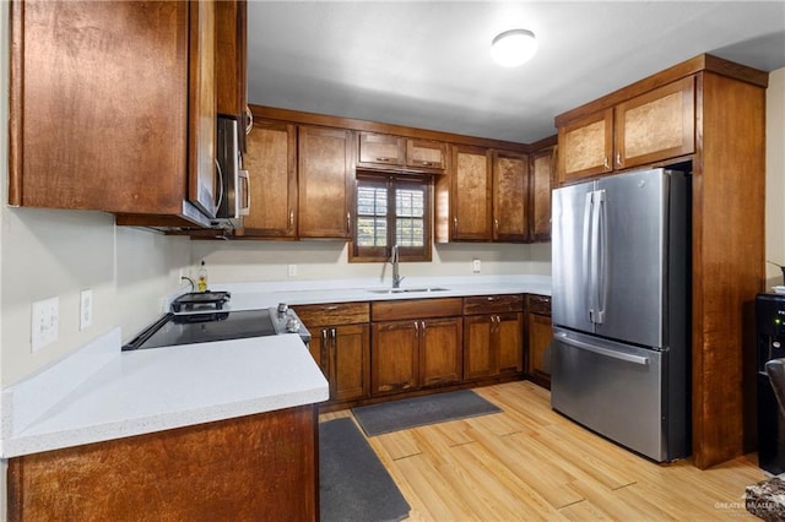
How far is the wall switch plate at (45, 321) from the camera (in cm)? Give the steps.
Opposite edges: (45, 299), (43, 347)
Actual span ≈ 11.4 cm
Span in the image = √((45 − 43)² + (347 − 299)²) = 48 px
Focal length ≈ 370 px
Distance from the camera = focal length × actual span / span in the image = 370 × 11.4 / 48 = 87.9 cm
